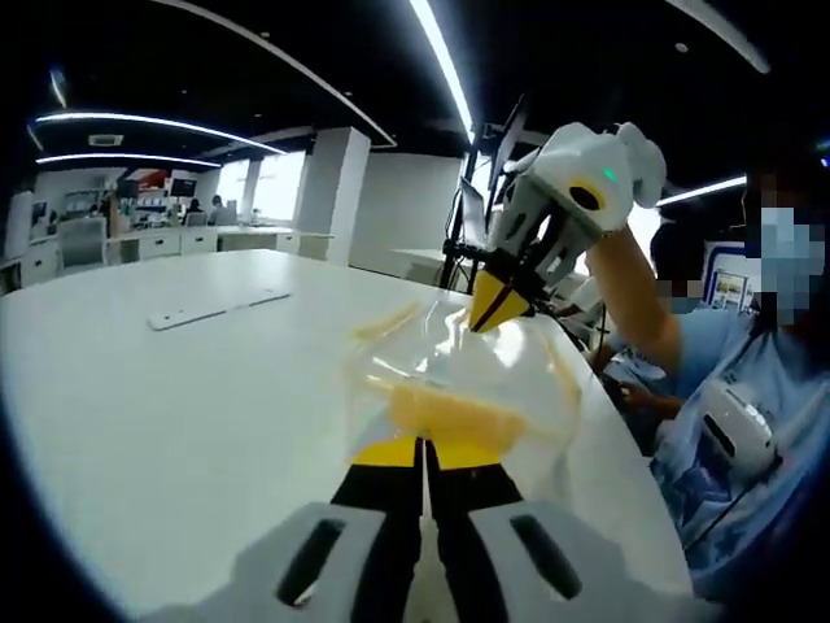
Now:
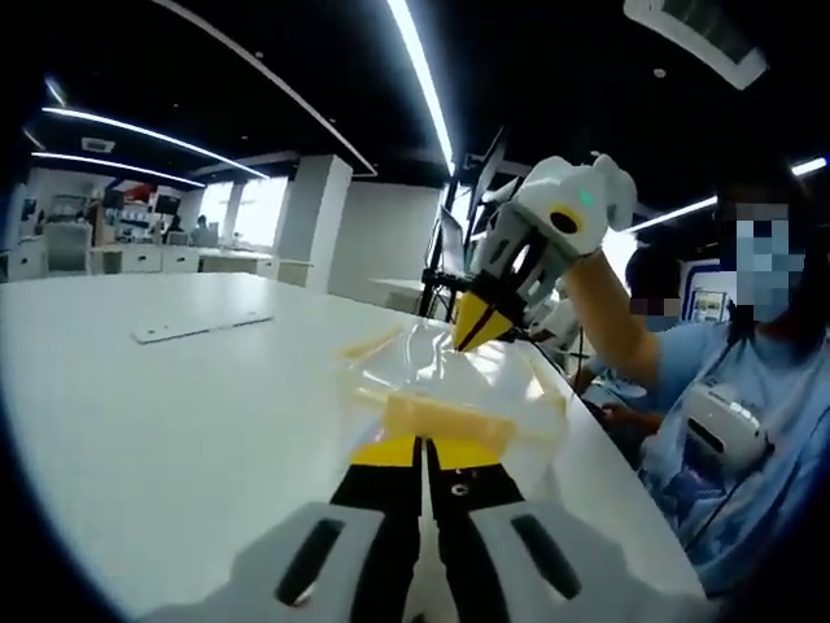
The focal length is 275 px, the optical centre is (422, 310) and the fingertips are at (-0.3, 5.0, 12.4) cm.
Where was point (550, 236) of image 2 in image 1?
[571, 211]
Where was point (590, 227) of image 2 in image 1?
[613, 204]
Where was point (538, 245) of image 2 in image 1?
[559, 219]
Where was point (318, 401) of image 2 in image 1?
[329, 385]
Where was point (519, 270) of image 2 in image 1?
[541, 242]
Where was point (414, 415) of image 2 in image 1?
[421, 407]
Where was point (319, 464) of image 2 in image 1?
[326, 455]
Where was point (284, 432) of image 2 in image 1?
[293, 420]
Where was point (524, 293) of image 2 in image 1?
[543, 272]
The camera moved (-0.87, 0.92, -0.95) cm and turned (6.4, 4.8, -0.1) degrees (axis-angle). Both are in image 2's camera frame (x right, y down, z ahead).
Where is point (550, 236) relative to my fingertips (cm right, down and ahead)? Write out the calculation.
In image 1: (571, 211)
Lens distortion: too large to triangulate
Depth by eye ≈ 20.5 cm
Right of the camera ≈ 10.7 cm
Down from the camera ≈ -6.1 cm
Offset = (right, down, depth) − fingertips = (10.7, -6.1, 20.5) − (-0.3, 5.0, 12.4) = (11.0, -11.1, 8.1) cm
Between the fingers? no
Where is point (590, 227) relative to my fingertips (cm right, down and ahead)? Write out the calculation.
In image 1: (613, 204)
Lens distortion: too large to triangulate
Depth by eye ≈ 16.1 cm
Right of the camera ≈ 11.9 cm
Down from the camera ≈ -5.8 cm
Offset = (right, down, depth) − fingertips = (11.9, -5.8, 16.1) − (-0.3, 5.0, 12.4) = (12.2, -10.8, 3.7) cm
Between the fingers? no
